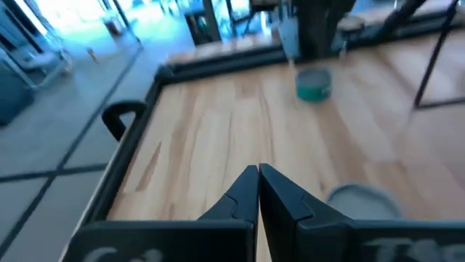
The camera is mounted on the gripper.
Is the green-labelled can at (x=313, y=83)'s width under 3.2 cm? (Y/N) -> N
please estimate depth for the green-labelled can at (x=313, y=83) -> 40.6 cm
